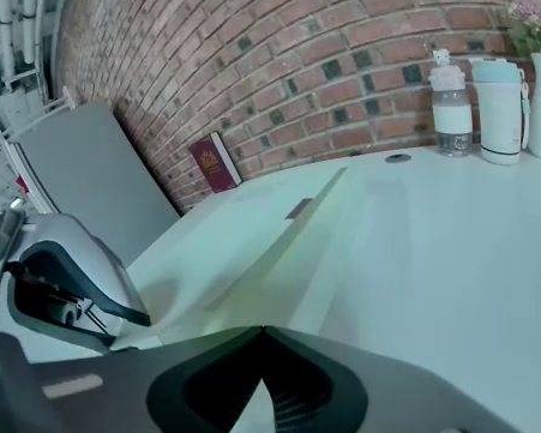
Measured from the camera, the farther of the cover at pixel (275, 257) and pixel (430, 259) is the cover at pixel (275, 257).
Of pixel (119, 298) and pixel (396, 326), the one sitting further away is pixel (396, 326).
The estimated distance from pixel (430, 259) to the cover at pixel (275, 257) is 19 centimeters.
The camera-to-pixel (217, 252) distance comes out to 33 centimeters.
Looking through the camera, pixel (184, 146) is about 75 centimeters away.
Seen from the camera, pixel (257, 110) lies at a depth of 52 centimeters.
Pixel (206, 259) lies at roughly 32 centimeters from the camera.
